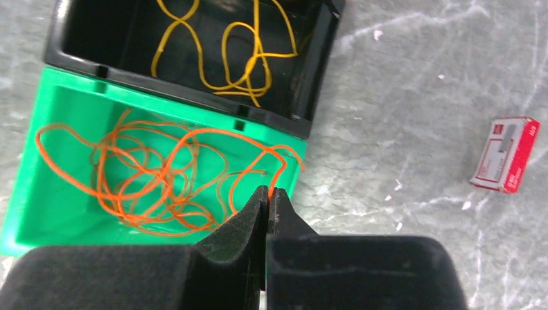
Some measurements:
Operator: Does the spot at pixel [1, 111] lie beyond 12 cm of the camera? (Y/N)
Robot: Y
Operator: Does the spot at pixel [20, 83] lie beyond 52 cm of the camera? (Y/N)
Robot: N
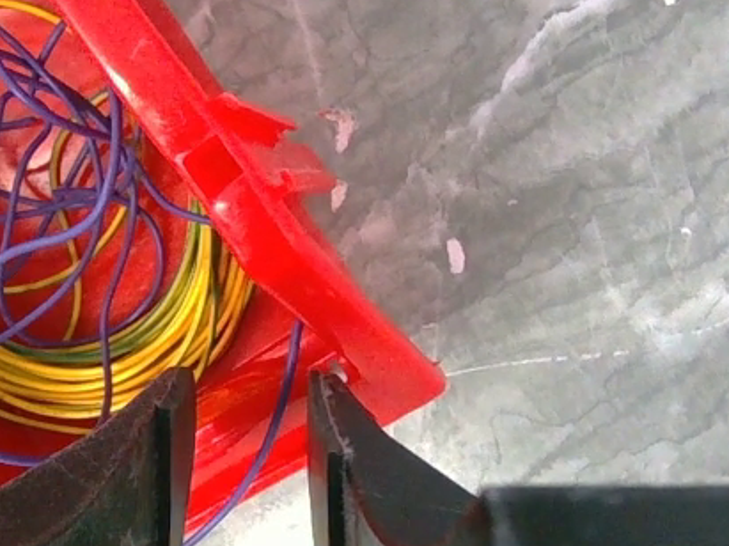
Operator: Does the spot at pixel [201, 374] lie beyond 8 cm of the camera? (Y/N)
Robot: Y
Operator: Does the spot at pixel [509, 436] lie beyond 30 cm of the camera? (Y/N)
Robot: N
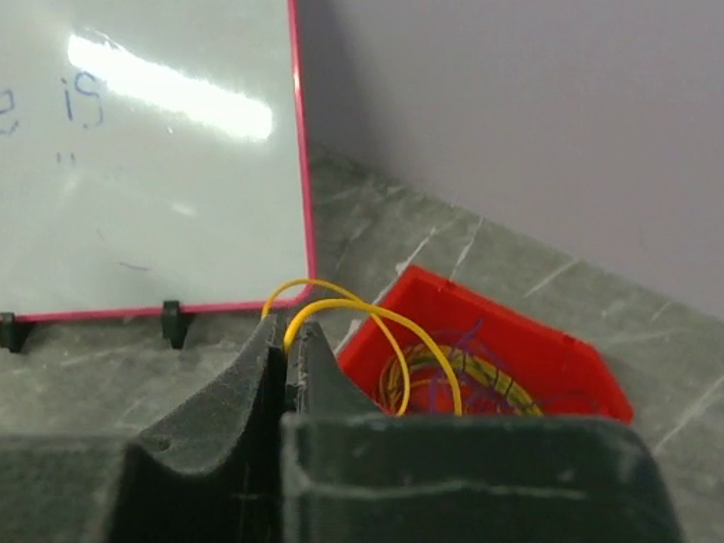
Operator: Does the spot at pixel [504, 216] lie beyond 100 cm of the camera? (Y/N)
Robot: N
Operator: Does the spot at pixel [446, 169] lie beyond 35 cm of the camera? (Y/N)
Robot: Y
